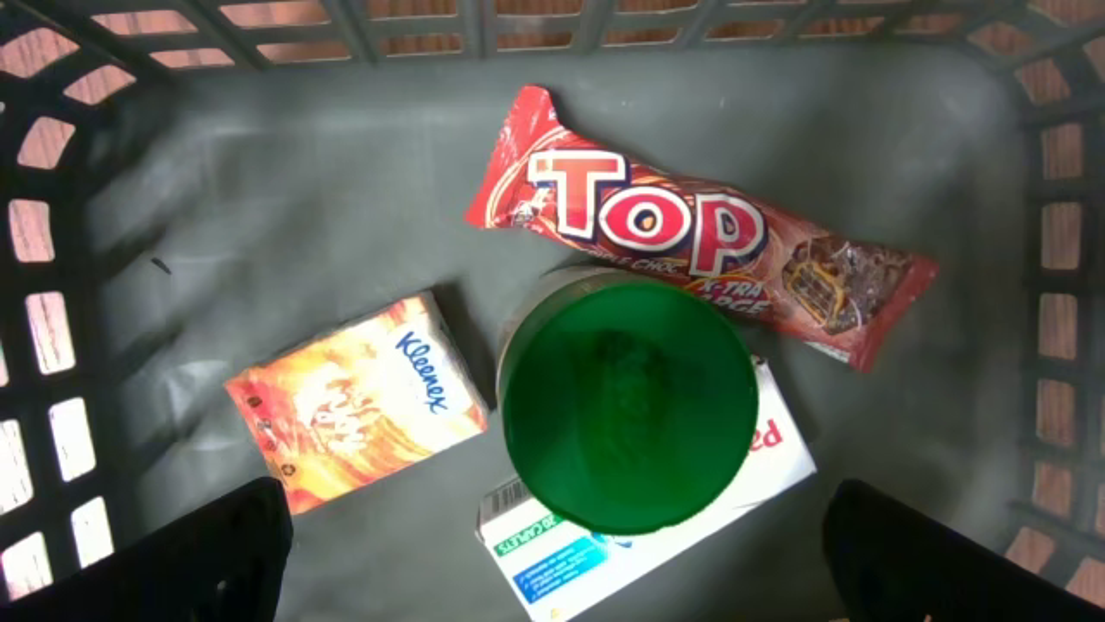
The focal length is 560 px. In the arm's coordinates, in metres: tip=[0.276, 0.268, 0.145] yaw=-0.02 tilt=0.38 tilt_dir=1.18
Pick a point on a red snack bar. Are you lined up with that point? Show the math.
Red snack bar: pixel (677, 227)
Where the gripper would land: (530, 442)
Gap right in the image: about 0.058 m
Gap up in the image: about 0.053 m
Image right, in the arm's axes = (cos(yaw), sin(yaw)) = (cos(-0.02), sin(-0.02)) = (1.000, -0.020)
Image up, in the arm's axes = (-sin(yaw), cos(yaw)) = (0.020, 1.000)
Move = gap right * image right + gap up * image up = 0.058 * (1.000, -0.020) + 0.053 * (0.020, 1.000) = (0.059, 0.052) m
New position = tip + move = (0.276, 0.268) + (0.059, 0.052) = (0.335, 0.320) m
Length of the move = sqrt(0.059^2 + 0.052^2) = 0.079 m
Lined up (within 0.02 m)? 0.079 >= 0.02, so no
